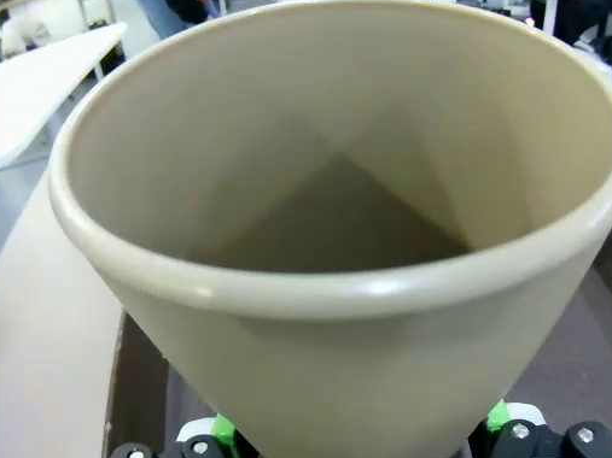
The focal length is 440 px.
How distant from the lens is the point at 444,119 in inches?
4.28

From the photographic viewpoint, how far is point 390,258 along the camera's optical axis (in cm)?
13.3

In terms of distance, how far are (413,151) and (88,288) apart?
0.785ft

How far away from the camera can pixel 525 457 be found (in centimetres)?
8.3

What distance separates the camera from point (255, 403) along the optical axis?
69 mm

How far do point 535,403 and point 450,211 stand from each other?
0.405ft

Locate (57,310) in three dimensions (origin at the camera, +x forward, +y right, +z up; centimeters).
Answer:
(25.6, -16.6, -5.3)

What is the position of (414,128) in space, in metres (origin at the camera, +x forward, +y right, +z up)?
(0.114, 0.029, 0.027)

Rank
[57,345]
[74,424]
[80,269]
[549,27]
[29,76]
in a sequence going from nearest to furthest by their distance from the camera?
1. [74,424]
2. [57,345]
3. [80,269]
4. [29,76]
5. [549,27]

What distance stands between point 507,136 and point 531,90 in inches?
0.54

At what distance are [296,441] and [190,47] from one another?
9.0 centimetres

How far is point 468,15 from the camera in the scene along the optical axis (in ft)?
0.305

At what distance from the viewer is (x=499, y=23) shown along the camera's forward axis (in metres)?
0.088

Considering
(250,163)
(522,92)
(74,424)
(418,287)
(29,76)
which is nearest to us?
(418,287)

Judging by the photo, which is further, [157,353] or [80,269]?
[80,269]

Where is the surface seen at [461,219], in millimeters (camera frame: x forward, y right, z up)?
(117, 43, 3)

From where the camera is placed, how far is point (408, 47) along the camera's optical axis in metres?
0.105

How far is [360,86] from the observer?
0.370 ft

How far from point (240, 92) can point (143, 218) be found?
41 millimetres

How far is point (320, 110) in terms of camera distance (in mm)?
116

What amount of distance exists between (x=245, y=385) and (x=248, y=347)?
0.040 feet

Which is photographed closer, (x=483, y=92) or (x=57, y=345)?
(x=483, y=92)

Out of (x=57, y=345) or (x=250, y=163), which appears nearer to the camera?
(x=250, y=163)
